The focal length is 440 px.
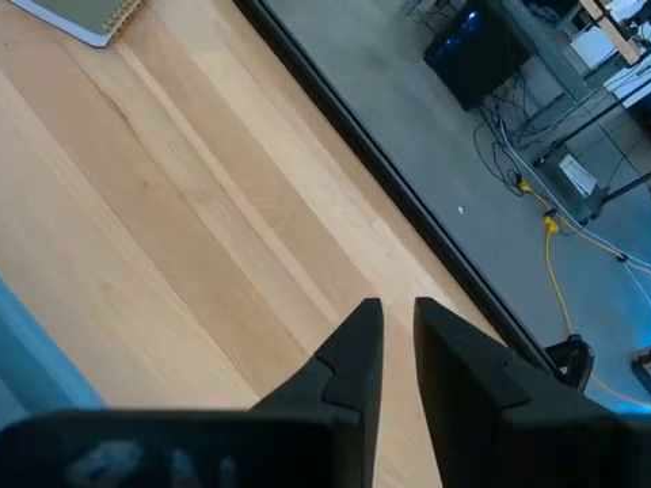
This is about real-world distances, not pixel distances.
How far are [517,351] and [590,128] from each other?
12.997 feet

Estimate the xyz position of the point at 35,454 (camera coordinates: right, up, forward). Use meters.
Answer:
(-0.022, -0.016, 0.036)

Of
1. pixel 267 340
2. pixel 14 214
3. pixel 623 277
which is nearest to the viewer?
pixel 14 214

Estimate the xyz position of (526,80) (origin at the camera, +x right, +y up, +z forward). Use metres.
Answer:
(1.655, 1.342, 3.474)

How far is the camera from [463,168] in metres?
2.47

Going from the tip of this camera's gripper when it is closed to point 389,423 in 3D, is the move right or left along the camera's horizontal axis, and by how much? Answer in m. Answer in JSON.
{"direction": "right", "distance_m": 0.030}

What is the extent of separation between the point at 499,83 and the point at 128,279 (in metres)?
2.95

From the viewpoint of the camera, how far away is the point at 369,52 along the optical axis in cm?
252.0

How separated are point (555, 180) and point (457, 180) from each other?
1.18 m

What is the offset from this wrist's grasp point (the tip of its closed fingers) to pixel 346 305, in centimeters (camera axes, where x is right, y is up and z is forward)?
(-0.1, -3.2, 25.4)

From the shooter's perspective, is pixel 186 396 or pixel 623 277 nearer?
pixel 186 396

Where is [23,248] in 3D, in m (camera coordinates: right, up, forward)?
(-0.169, -0.003, 0.258)

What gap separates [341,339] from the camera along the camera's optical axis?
3.17 inches

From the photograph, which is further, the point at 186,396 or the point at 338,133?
the point at 338,133

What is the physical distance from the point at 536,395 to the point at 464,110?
308.2cm

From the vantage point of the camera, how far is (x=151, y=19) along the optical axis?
0.40m

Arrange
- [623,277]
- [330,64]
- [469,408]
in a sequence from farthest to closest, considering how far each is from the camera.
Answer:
[623,277], [330,64], [469,408]

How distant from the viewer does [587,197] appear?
301.6 centimetres

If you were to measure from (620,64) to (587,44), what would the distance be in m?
0.22

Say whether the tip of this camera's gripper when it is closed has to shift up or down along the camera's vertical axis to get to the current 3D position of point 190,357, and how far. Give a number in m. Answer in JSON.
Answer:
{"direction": "down", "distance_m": 0.052}

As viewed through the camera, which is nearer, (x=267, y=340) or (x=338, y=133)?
(x=267, y=340)

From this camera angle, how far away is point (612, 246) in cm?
313.8

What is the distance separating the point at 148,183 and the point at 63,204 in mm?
56

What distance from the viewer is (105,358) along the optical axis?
25.3 cm

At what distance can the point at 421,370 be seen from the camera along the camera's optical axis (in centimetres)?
9.4

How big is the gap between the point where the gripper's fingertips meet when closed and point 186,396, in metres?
0.20

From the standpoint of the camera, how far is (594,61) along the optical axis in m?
2.45
